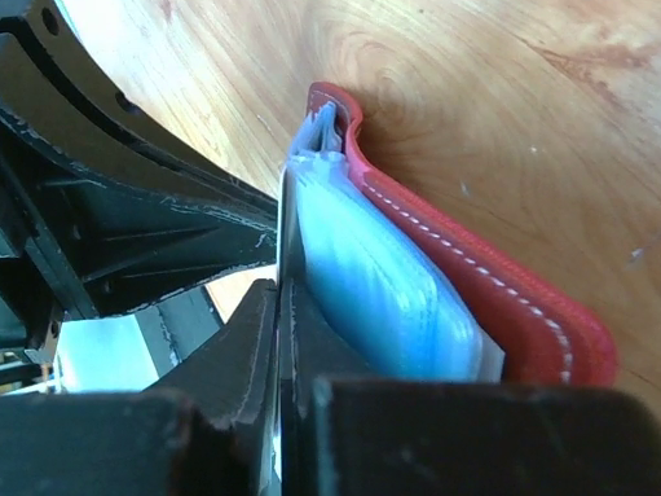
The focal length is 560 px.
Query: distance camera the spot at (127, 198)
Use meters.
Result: Looks like 0.166 meters.
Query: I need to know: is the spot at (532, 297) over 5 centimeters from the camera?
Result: yes
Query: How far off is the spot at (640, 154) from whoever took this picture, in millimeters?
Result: Around 113 millimeters.
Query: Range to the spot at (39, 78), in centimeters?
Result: 13.2 centimeters or so.
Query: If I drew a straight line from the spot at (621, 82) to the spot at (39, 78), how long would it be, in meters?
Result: That's roughly 0.133 meters.
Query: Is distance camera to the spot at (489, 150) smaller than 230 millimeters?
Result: yes
